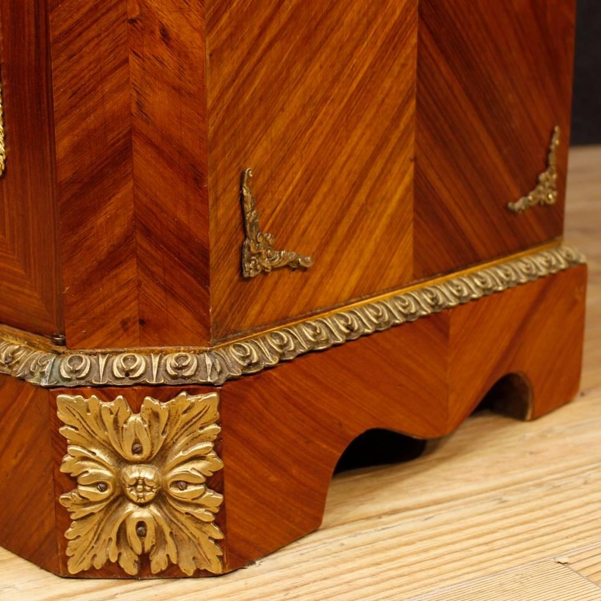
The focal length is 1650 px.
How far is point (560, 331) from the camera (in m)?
0.968
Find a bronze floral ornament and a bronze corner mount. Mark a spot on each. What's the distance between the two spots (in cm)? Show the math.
Bronze floral ornament: pixel (142, 482), depth: about 77.3 cm
Bronze corner mount: pixel (263, 241), depth: about 78.4 cm
Gap across the image: about 12.7 cm
Depth gap = 78.4 - 77.3 = 1.1 cm
Total distance = sqrt(gap across the image^2 + depth gap^2) = sqrt(12.7^2 + 1.1^2) = 12.7 cm
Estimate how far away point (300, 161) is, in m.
0.793
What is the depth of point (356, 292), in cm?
84.3
